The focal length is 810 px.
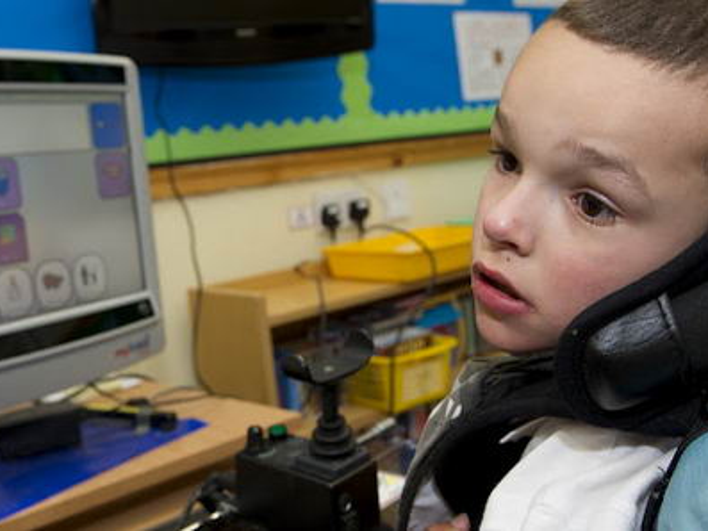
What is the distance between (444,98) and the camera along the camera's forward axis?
7.96 ft

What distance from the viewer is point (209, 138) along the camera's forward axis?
1872 millimetres

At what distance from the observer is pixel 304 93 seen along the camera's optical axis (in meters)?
2.06

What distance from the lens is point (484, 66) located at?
2.54 metres

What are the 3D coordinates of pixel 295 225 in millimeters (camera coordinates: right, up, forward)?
(-150, 102, 2066)

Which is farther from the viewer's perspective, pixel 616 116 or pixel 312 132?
pixel 312 132

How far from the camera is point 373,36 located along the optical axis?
6.73 feet

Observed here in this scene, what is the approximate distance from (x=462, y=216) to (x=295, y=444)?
73.1 inches

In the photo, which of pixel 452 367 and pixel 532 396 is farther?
pixel 452 367

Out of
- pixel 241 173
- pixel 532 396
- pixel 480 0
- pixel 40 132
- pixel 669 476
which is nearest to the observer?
pixel 669 476

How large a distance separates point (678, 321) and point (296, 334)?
5.00ft

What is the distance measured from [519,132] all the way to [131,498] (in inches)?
29.3

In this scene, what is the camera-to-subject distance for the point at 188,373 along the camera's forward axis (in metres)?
1.85

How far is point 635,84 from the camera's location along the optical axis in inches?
19.4

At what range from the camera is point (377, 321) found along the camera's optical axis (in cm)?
189

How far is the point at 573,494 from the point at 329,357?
243 mm

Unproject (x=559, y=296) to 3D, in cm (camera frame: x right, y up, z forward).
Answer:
(13, -2, 53)

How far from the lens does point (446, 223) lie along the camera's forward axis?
2.40m

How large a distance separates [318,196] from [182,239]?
16.6 inches

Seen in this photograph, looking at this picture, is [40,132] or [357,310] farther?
[357,310]

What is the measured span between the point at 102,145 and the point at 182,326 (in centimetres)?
80

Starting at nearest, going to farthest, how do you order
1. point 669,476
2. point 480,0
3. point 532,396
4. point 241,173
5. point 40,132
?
point 669,476
point 532,396
point 40,132
point 241,173
point 480,0

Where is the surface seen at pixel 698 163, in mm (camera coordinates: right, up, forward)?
(204, 61, 492)
